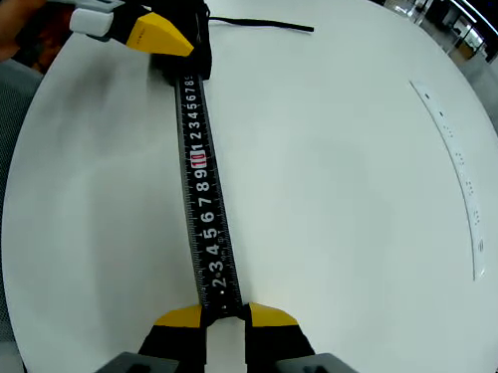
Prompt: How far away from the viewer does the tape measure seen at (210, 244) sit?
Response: 11.7 cm

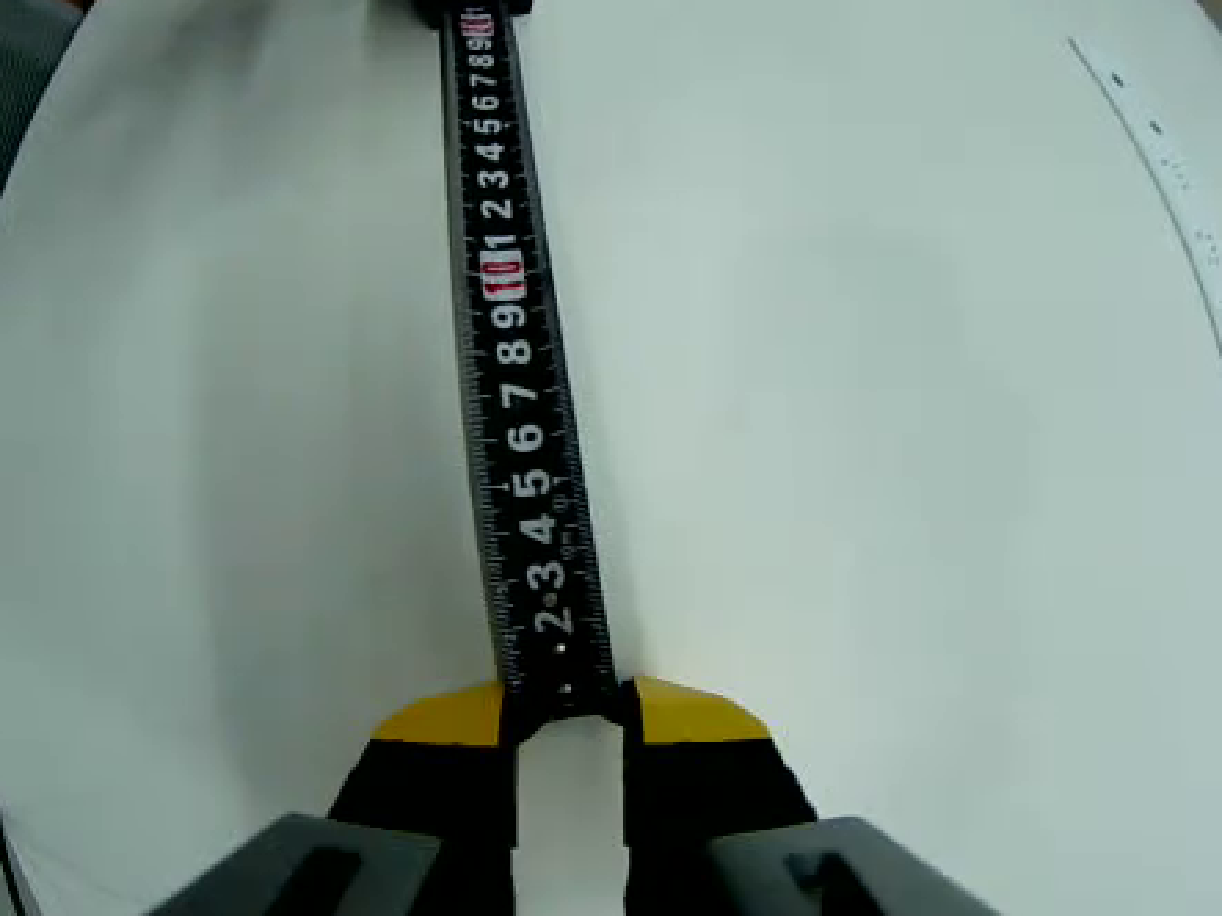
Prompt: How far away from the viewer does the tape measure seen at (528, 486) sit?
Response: 11.8 cm

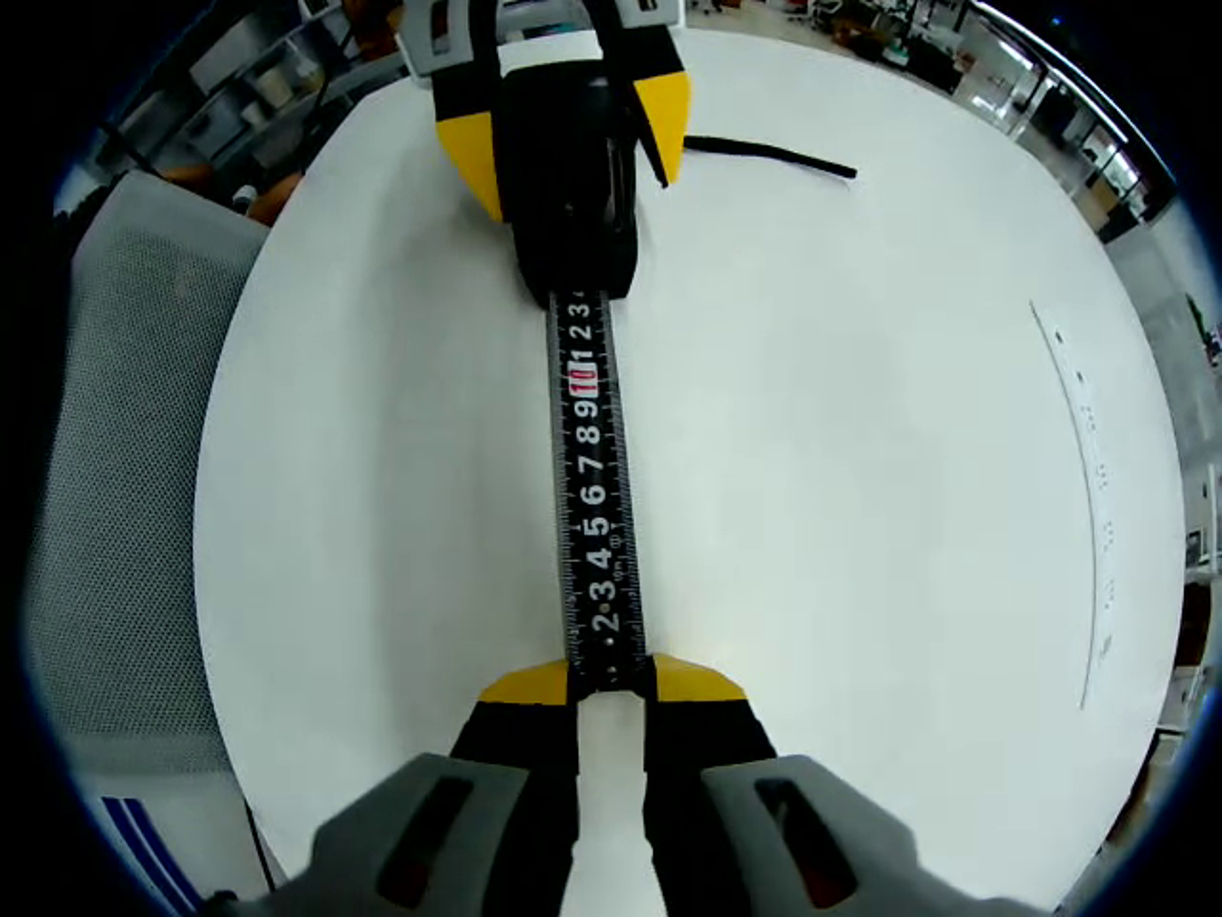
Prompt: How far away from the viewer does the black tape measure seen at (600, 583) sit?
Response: 11.9 cm

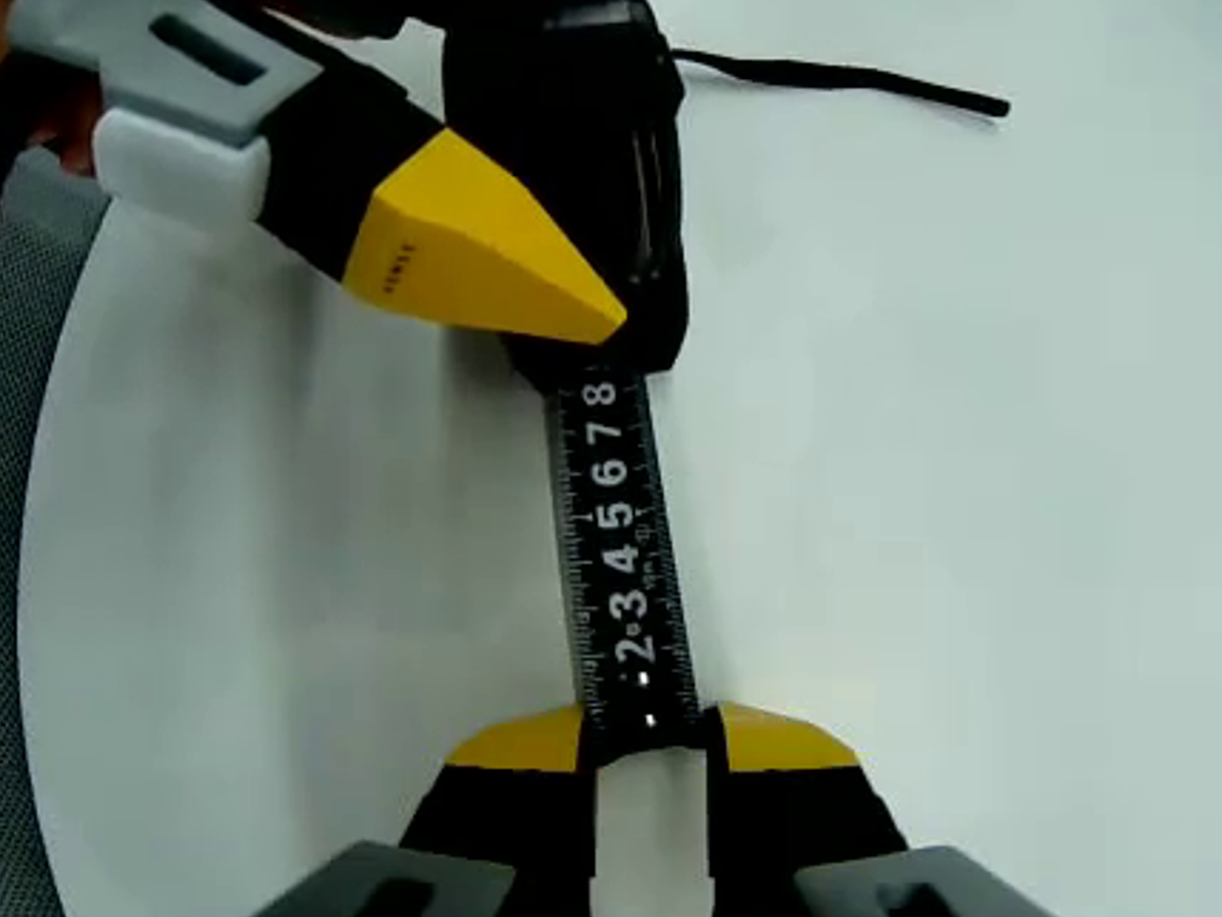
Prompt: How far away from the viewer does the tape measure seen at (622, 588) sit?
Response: 11.8 cm

